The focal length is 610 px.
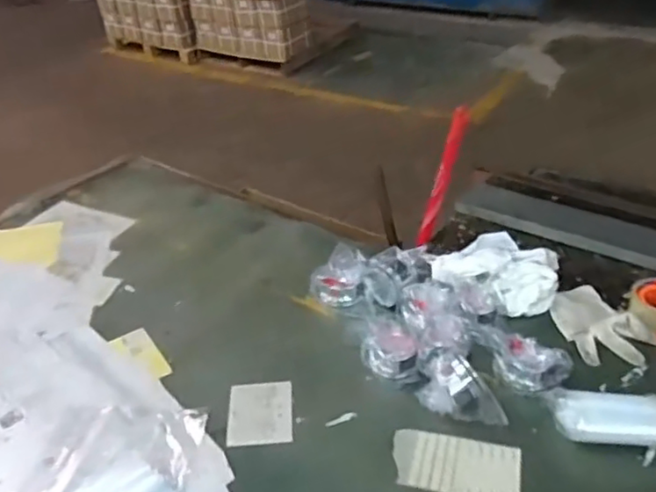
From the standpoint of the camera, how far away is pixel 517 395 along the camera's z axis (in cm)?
82.3

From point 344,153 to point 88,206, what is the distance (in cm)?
132.5

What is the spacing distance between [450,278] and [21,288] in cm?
73.6

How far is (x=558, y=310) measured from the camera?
36.36 inches

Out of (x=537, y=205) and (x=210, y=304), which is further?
(x=537, y=205)

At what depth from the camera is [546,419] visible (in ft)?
2.567

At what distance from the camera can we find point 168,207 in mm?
1261

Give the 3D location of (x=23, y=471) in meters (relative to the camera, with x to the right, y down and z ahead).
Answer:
(-0.373, 0.276, 0.773)

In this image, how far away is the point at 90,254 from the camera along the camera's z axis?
1.152 metres

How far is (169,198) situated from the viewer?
4.213ft

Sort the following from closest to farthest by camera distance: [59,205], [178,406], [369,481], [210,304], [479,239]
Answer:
[369,481] < [178,406] < [210,304] < [479,239] < [59,205]

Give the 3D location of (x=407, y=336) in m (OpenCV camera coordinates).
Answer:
(0.114, 0.130, 0.878)

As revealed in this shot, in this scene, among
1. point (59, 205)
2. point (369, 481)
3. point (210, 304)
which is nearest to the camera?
point (369, 481)

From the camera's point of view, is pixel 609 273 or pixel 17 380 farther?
pixel 609 273

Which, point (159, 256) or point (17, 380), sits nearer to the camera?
point (17, 380)

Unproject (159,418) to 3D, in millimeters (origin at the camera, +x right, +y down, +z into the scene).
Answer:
(-223, 228, 828)

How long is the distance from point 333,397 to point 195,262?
39.7cm

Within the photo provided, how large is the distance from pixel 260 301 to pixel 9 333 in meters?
0.394

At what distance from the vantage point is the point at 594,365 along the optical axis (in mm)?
853

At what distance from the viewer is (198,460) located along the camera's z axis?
2.529 feet

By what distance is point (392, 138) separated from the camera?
2.388 meters

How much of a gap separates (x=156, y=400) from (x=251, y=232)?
405 mm

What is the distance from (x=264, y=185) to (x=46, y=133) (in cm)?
88.6
